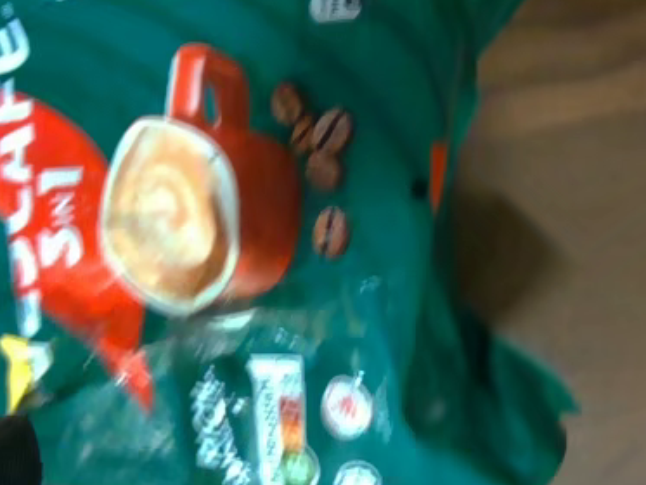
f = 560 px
pixel (584, 338) depth estimate: 9.0 inches
pixel (624, 167) depth estimate: 8.7 inches
pixel (612, 21) depth estimate: 8.6 inches
pixel (598, 23) depth estimate: 8.6 inches
pixel (572, 6) depth estimate: 8.6 inches
pixel (589, 342) depth estimate: 8.9 inches
